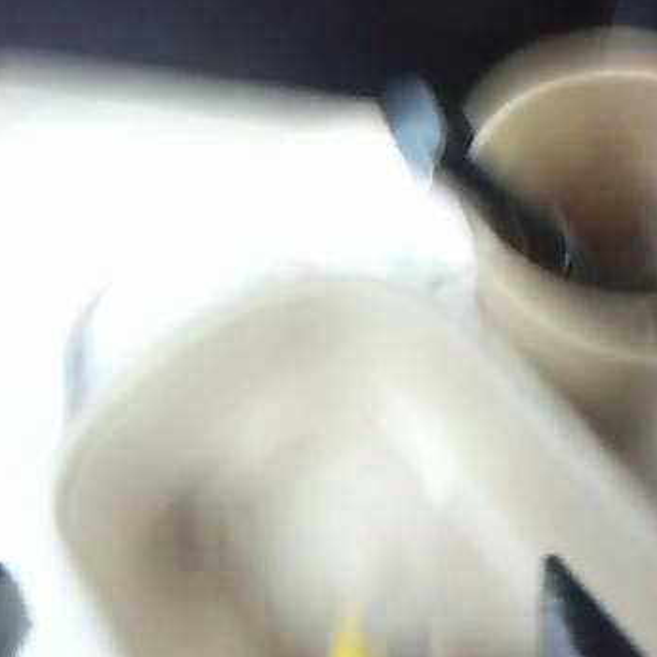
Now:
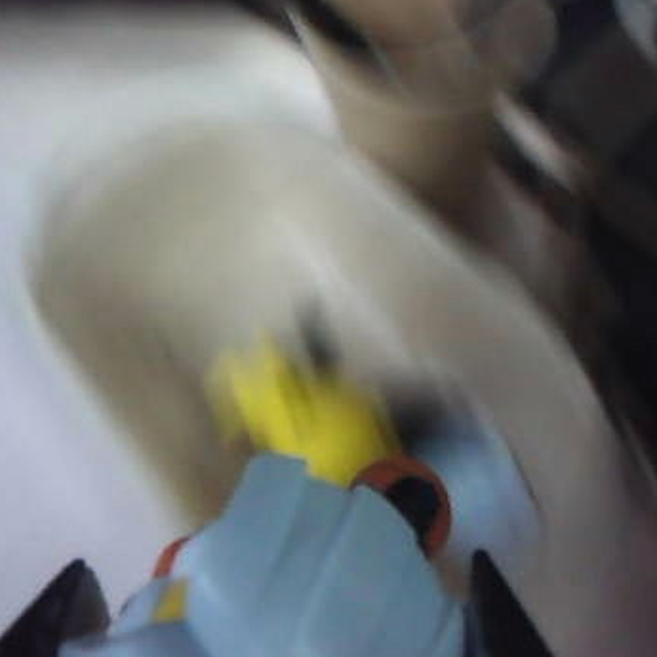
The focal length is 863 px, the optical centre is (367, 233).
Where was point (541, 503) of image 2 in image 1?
out of view
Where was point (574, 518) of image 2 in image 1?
out of view
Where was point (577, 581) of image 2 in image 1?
out of view
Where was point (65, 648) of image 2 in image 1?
on the gripper
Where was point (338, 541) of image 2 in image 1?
out of view
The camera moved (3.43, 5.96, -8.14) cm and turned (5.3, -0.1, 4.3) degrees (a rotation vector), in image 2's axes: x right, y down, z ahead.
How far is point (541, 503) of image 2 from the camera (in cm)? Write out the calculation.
Same point in image 1: out of view, so can't triangulate
Depth by eye ≈ 24.5 cm
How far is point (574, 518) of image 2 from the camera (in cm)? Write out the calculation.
Same point in image 1: out of view, so can't triangulate
Depth by eye ≈ 22.8 cm
